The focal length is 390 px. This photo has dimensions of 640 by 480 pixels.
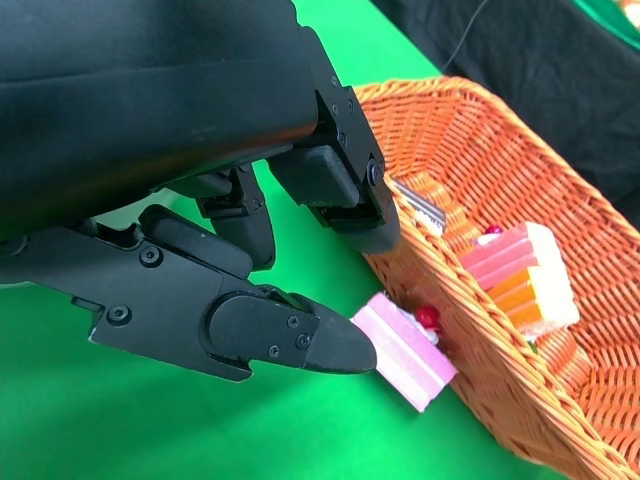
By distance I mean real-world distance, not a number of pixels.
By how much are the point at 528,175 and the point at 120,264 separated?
0.346m

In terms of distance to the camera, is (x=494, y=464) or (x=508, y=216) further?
(x=508, y=216)

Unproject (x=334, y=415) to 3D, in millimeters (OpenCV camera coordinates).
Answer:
(4, 103, 229)

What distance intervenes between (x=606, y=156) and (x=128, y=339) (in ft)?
2.881

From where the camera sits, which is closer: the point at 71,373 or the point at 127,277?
the point at 127,277

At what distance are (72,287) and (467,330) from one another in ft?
0.650

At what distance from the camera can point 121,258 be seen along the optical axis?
0.073 meters

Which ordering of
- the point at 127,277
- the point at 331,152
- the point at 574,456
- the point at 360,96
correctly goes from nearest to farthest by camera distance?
the point at 127,277 < the point at 331,152 < the point at 574,456 < the point at 360,96

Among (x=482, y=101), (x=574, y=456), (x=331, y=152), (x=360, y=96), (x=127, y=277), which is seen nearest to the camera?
(x=127, y=277)

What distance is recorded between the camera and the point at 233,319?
0.278 feet

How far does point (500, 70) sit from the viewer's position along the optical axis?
84.0cm

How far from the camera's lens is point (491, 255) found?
0.911ft

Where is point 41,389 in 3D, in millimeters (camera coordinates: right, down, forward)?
(-140, 73, 189)

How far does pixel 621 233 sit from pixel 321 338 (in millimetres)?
309

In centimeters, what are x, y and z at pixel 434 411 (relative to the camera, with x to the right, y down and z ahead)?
(7.0, 11.1, 25.2)

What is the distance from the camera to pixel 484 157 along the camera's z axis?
36.1 cm

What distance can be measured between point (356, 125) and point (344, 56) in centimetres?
40.8

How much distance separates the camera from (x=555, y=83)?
761 mm

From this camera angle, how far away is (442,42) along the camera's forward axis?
93.0 cm

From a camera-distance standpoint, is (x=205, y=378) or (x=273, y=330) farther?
(x=205, y=378)

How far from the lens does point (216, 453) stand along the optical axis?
0.199 m

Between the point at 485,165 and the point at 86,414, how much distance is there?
0.351m

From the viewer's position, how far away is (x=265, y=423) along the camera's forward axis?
0.215 metres
